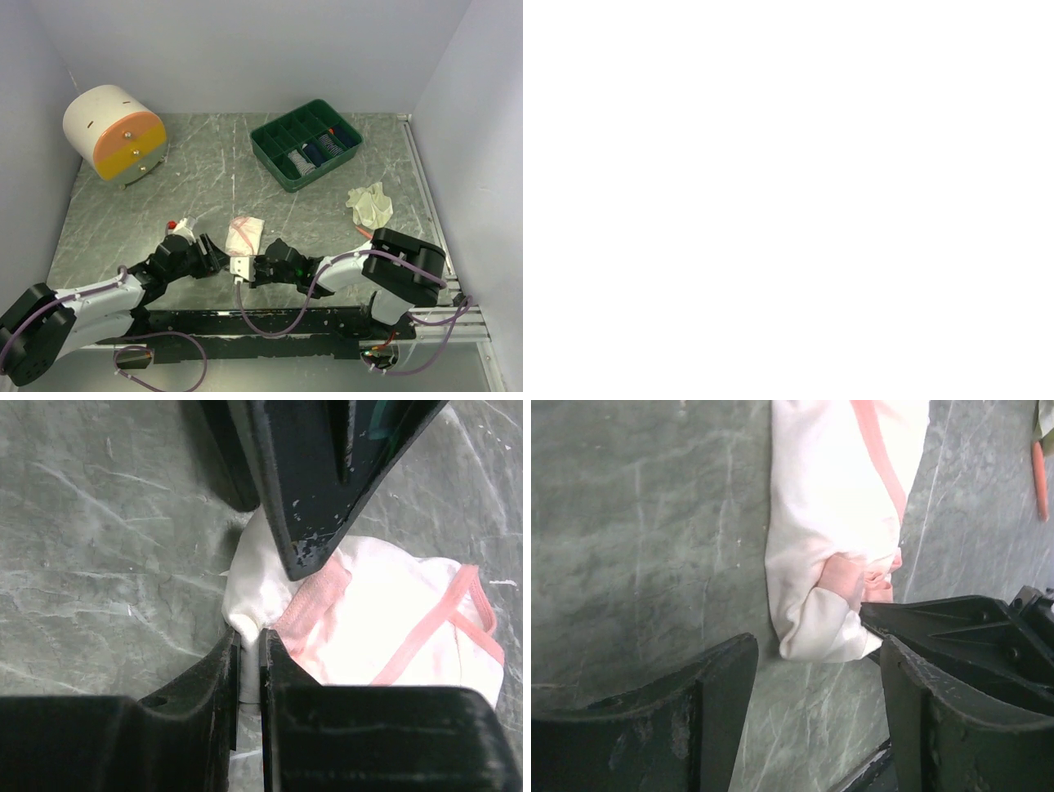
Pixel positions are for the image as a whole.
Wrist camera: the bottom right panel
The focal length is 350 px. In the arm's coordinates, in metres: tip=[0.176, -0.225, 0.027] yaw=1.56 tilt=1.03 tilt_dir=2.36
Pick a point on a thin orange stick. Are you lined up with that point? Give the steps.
Thin orange stick: pixel (1040, 482)
Going straight down, the gripper lands at: (803, 635)
Offset right in the picture ≈ 0.415 m
Offset up in the picture ≈ 0.097 m
Picture right, in the arm's axes = (cos(yaw), sin(yaw)) = (cos(1.56), sin(1.56)) = (0.011, 1.000)
Picture up, in the arm's axes = (-sin(yaw), cos(yaw)) = (-1.000, 0.011)
Move = offset right · picture right + offset up · picture up = 0.415 · (0.011, 1.000) + 0.097 · (-1.000, 0.011) = (-0.092, 0.416) m
Target = tip + move = (0.176, -0.225) + (-0.092, 0.416) = (0.084, 0.191) m
Distance to move = √((-0.092)² + 0.416²) = 0.426 m
Lined up (within 0.02 m)? 0.426 ≥ 0.02, so no
